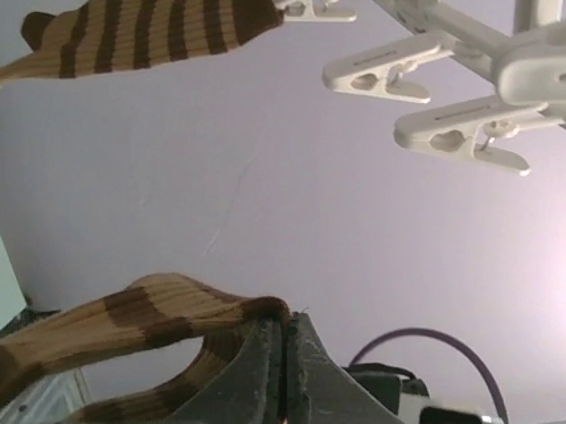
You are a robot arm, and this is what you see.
Tell me how much more distant the surface at <52, 392> is than the surface at <131, 46>. (in centimetres) Tell me briefly.
The gap is 38.2 centimetres.
Which sits closer to the camera, the surface at <560, 79> or the surface at <520, 282>, in this frame? Tell me briefly.
Looks like the surface at <560, 79>.
Could you estimate how far the surface at <378, 29> is from the camera in centimetres? Tell me briefly.
Close to 66.4 centimetres.
please estimate depth for the surface at <64, 172>
(in centimetres) Tell me briefly.
The surface at <64, 172> sits about 72.6 centimetres away.
Distance from camera to the surface at <82, 255>: does it exceed 200 centimetres? Answer yes or no.
No.
How far would I have to move to get from the surface at <131, 46> to the surface at <560, 79> in a straight line in centimetres? Tell me briefly.
25.9 centimetres
need distance the surface at <82, 255> to the surface at <52, 392>
(in centimetres) Tell me briefly.
My estimate is 18.3 centimetres.
How far would I have to move to get from the surface at <378, 29> to the surface at <520, 282> in a straight line in centimetres? Tell me briefly.
Roughly 37.1 centimetres.
